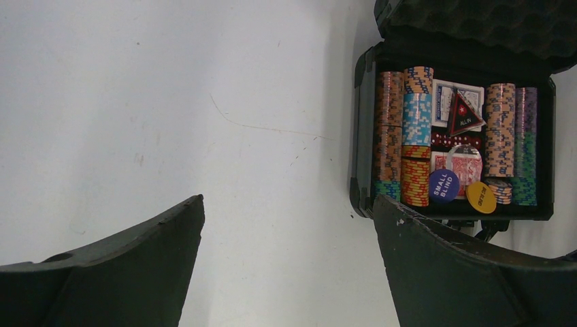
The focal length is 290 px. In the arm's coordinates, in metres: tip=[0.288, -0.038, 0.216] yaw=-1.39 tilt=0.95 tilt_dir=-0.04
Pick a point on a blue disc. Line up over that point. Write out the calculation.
Blue disc: pixel (443, 180)
Where the gripper would land: (240, 188)
Gap right in the picture ~ 0.268 m
Gap up in the picture ~ 0.006 m
Picture right, in the arm's axes = (cos(yaw), sin(yaw)) = (cos(-1.39), sin(-1.39)) = (0.180, -0.984)
Picture up, in the arm's axes = (-sin(yaw), cos(yaw)) = (0.984, 0.180)
Move = gap right * picture right + gap up * picture up = 0.268 * (0.180, -0.984) + 0.006 * (0.984, 0.180) = (0.054, -0.263) m
Target = tip + move = (0.288, -0.038) + (0.054, -0.263) = (0.342, -0.301) m
Length of the move = sqrt(0.054**2 + (-0.263)**2) = 0.268 m
Lined up already (within 0.02 m)? 0.268 >= 0.02, so no
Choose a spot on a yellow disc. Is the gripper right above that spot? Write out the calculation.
Yellow disc: pixel (480, 193)
Where the gripper would land: (240, 188)
Gap right in the picture ~ 0.331 m
Gap up in the picture ~ -0.013 m
Picture right, in the arm's axes = (cos(yaw), sin(yaw)) = (cos(-1.39), sin(-1.39)) = (0.180, -0.984)
Picture up, in the arm's axes = (-sin(yaw), cos(yaw)) = (0.984, 0.180)
Move = gap right * picture right + gap up * picture up = 0.331 * (0.180, -0.984) + (-0.013) * (0.984, 0.180) = (0.047, -0.328) m
Target = tip + move = (0.288, -0.038) + (0.047, -0.328) = (0.335, -0.366) m
Length of the move = sqrt(0.047**2 + (-0.328)**2) = 0.331 m
Lined up (within 0.02 m)? 0.331 >= 0.02, so no
